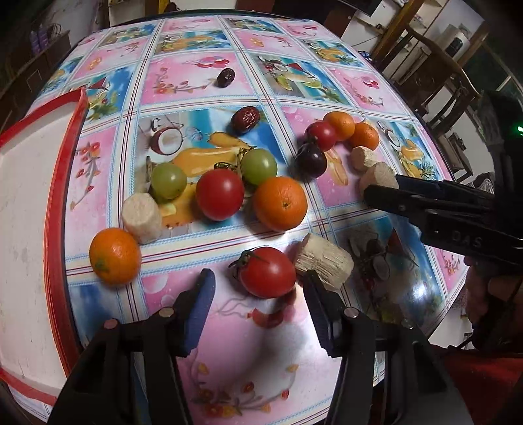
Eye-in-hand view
Suppose the picture is reflected across a vertical line. Would the pale cut banana stub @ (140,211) then sit to the right or left of the round red tomato @ (265,272)? Answer in JSON.
Answer: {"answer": "right"}
A pointer held at the round red tomato @ (265,272) should indicate the pale cut banana stub. Which way in the image does it aim horizontally, left or right? Answer in JSON.
Answer: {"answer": "left"}
